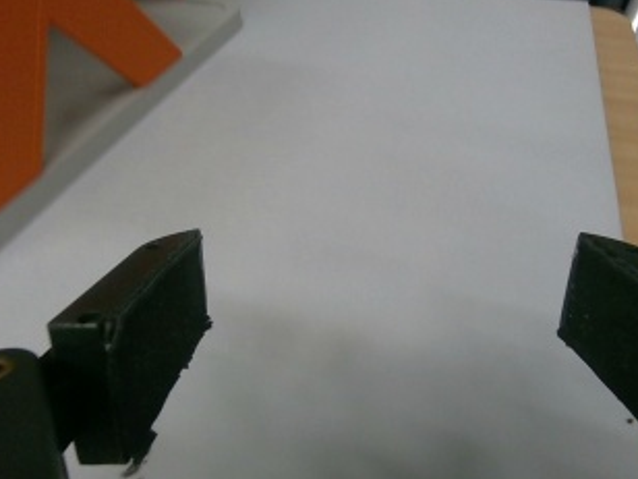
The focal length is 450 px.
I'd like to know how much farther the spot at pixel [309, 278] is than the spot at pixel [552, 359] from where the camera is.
0.9 inches
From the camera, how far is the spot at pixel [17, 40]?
6.4 inches
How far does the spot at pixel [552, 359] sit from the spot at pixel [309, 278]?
3.3 inches
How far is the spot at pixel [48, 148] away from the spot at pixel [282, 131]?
4.1 inches
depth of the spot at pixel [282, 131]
8.8 inches
